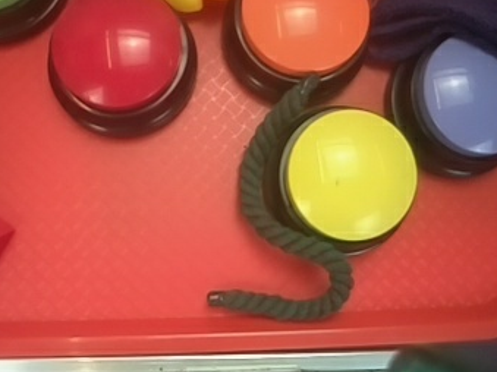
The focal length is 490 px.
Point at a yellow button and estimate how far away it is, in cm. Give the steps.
Position in the image: (349, 169)
Endpoints: (291, 150), (412, 200)
Apparent size = √((412 − 291)² + (200 − 150)²) = 131 px
Physical size ≈ 7.1 cm
Distance = focal length × physical size ÷ apparent size = 490 × 7.1 ÷ 131 = 26.6 cm
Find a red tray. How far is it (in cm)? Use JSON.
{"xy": [131, 227], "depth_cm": 28.9}
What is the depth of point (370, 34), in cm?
28.1
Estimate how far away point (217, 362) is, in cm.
28.1
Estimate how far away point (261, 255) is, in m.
0.290
